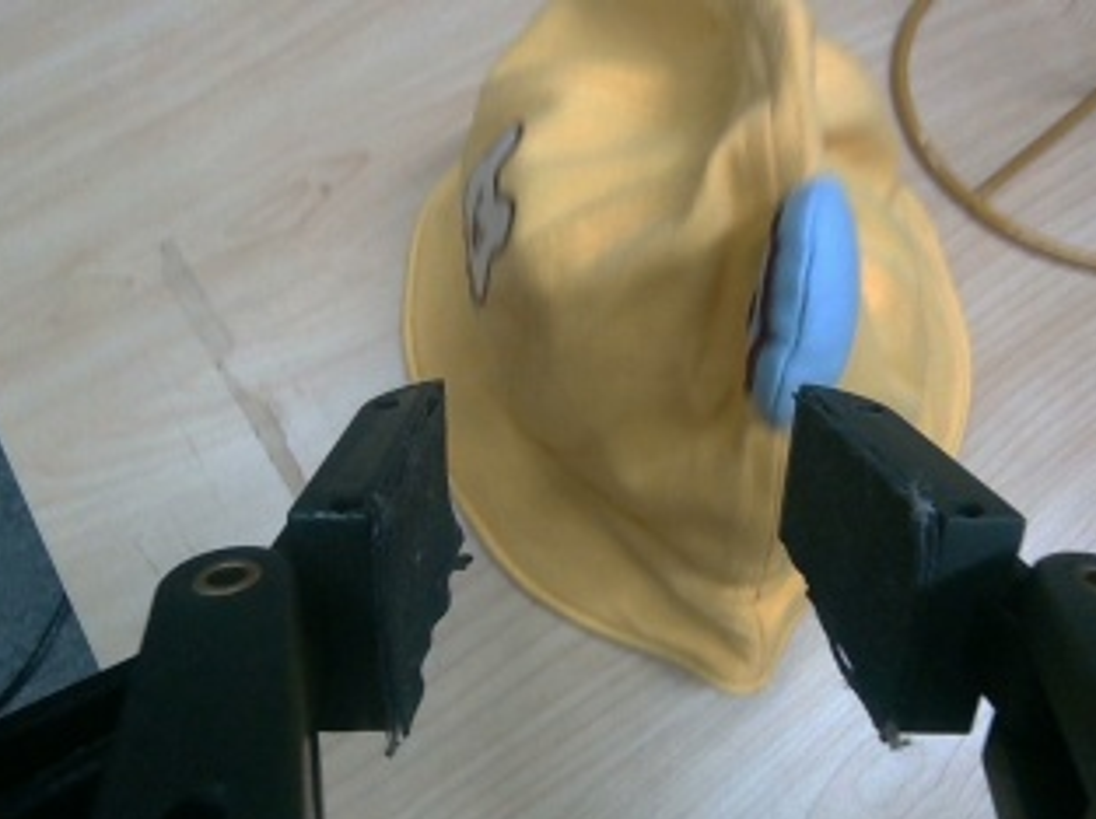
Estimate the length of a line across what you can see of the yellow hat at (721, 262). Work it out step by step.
Actual size ≈ 17.0 cm
Edges: (487, 548), (867, 85)
Size in pixels = sqrt((867 - 487)^2 + (548 - 85)^2) = 599 px
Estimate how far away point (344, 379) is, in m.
0.269
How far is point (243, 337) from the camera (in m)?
0.275
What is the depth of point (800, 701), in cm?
23.4
